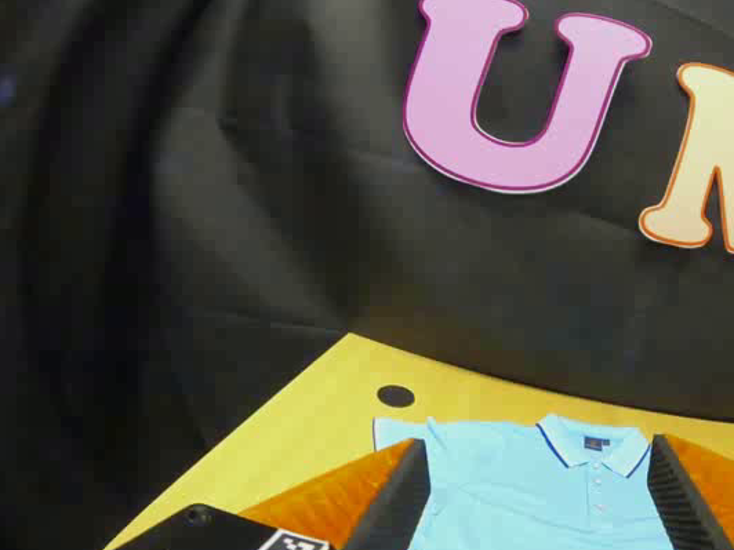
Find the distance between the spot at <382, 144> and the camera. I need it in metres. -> Close to 0.595 meters.
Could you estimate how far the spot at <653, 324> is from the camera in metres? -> It's roughly 0.510 meters from the lens.
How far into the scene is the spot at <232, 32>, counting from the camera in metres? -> 0.636 meters.
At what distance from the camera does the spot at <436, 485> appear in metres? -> Depth: 0.423 meters.
